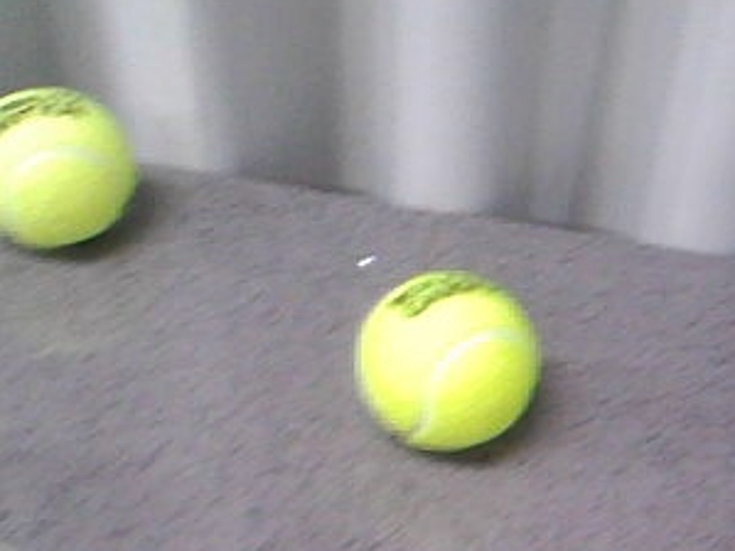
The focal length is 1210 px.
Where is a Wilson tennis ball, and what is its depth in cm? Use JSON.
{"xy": [47, 173], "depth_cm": 49.7}
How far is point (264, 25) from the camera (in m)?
0.558
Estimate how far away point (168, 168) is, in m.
0.597
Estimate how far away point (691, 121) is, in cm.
56.7
